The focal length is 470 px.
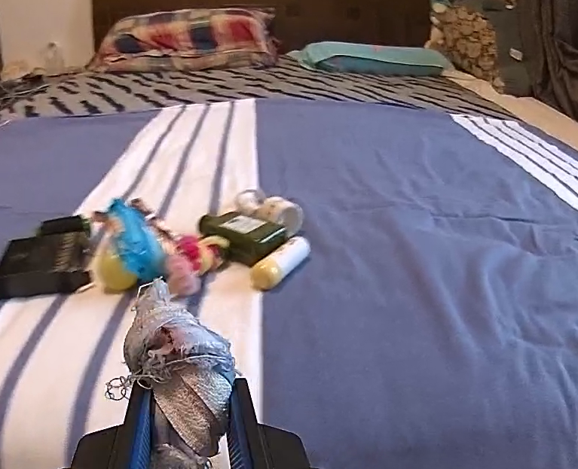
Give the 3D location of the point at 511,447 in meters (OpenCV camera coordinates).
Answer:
(0.136, 0.115, 0.228)

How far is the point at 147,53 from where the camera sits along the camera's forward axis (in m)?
1.537

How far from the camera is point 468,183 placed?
0.604m

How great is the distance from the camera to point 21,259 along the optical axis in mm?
334

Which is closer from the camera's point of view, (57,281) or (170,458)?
(170,458)

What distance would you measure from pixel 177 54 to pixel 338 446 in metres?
1.572

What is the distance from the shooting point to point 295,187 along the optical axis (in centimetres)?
52.9

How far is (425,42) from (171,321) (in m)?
2.094

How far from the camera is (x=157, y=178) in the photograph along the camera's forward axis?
1.852 feet

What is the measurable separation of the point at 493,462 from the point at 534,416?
0.141 feet

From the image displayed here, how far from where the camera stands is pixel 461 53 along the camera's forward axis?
168.1cm

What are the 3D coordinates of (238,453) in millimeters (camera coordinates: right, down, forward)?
(-9, 43, 85)

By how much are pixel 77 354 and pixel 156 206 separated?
24.3cm

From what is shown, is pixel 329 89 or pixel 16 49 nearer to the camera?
pixel 329 89

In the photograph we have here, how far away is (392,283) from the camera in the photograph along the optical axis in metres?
0.345

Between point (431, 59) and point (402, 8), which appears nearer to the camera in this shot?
point (431, 59)

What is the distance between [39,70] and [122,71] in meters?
0.736

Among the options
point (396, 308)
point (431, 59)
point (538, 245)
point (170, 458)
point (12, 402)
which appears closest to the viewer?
point (170, 458)

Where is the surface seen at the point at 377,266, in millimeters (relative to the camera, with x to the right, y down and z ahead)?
(71, 25, 367)

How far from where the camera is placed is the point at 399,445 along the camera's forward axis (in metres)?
0.226

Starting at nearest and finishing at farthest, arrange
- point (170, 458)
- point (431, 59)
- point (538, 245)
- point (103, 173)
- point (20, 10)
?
point (170, 458) < point (538, 245) < point (103, 173) < point (431, 59) < point (20, 10)

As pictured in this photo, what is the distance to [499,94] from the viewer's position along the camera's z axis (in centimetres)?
142.4

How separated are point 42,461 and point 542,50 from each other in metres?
1.686
